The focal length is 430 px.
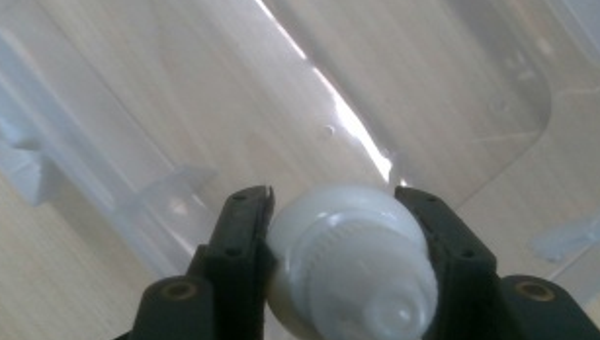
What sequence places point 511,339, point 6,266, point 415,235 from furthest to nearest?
point 6,266 → point 415,235 → point 511,339

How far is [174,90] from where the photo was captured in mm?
207

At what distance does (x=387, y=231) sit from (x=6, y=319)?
213 millimetres

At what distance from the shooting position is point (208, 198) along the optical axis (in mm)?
209

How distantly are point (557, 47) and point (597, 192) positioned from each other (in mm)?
80

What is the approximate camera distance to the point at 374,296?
0.222 ft

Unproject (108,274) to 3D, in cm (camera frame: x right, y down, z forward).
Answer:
(-9.5, 5.2, 20.5)

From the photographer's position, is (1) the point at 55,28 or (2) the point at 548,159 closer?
(1) the point at 55,28

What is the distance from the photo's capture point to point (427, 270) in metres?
0.07

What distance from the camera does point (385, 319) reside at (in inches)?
2.64

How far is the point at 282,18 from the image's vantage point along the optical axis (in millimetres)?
211

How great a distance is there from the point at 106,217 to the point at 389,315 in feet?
0.56

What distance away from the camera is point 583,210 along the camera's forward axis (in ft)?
0.76

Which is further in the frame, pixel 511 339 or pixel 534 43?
pixel 534 43

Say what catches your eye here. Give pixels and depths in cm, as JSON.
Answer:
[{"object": "small white bottle", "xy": [350, 272], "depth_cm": 7.1}]

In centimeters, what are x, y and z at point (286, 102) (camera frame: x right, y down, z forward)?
(-0.7, -3.3, 21.2)

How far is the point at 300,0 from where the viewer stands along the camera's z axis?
212 mm

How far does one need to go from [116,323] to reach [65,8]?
0.15 meters
